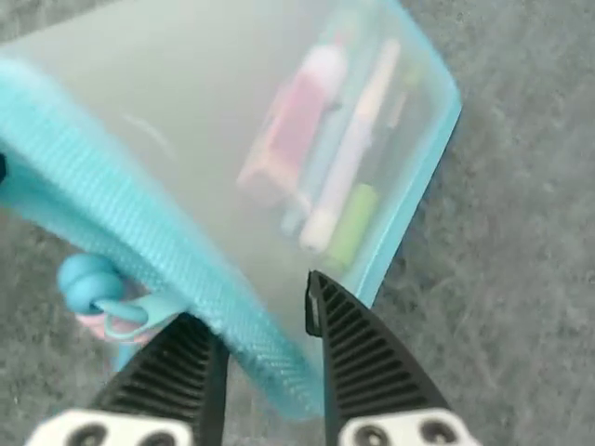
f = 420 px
the point at (492, 161) depth from viewpoint - 9.7 in
the point at (529, 397) z-depth - 9.2 in
the point at (421, 204) depth from viewpoint - 9.2 in
the point at (510, 30) distance to camera - 10.3 in
Euclidean distance the point at (510, 30) to the point at (529, 397) - 8.6 in
sensor-to-point at (344, 67) distance - 7.9 in
real distance the point at (492, 161) to the point at (344, 67) - 4.3 in
